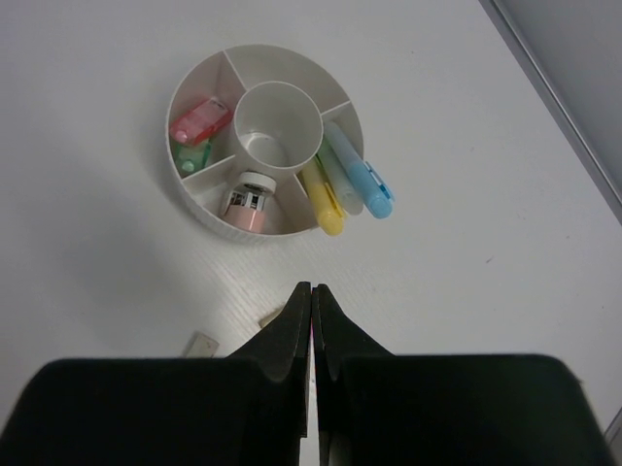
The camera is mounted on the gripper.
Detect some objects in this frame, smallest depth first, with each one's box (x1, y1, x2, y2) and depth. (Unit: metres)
- blue highlighter: [325, 121, 395, 218]; 0.246 m
- yellow highlighter: [301, 157, 345, 236]; 0.258 m
- small bottle: [174, 140, 212, 178]; 0.261 m
- small bottle: [222, 172, 276, 233]; 0.266 m
- white round organizer: [165, 45, 363, 244]; 0.280 m
- small bottle: [169, 97, 233, 147]; 0.285 m

